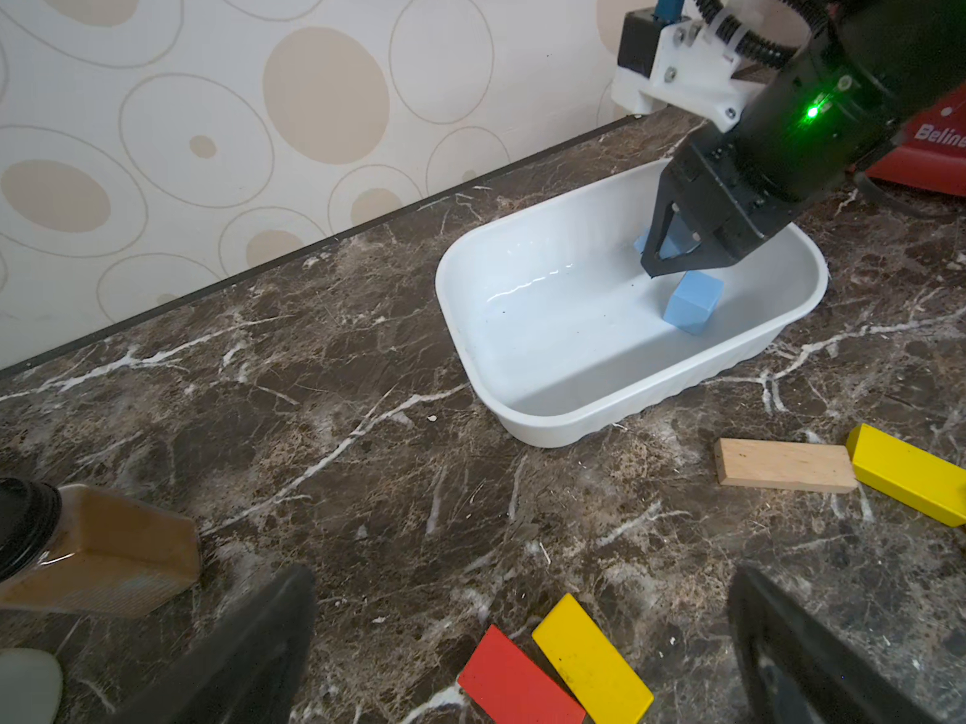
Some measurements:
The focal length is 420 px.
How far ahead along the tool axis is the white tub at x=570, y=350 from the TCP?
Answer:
227 millimetres
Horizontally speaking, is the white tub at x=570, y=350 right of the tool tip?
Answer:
yes
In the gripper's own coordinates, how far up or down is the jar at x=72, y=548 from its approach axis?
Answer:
down: 76 millimetres
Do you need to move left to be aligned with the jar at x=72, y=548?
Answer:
yes
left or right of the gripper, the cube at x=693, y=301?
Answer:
right
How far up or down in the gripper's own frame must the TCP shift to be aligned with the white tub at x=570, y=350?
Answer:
down: 56 millimetres
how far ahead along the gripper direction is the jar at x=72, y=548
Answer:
72 millimetres
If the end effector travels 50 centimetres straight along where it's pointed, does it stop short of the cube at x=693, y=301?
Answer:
no
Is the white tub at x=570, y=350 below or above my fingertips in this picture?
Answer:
above
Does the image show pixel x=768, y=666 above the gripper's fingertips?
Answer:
no
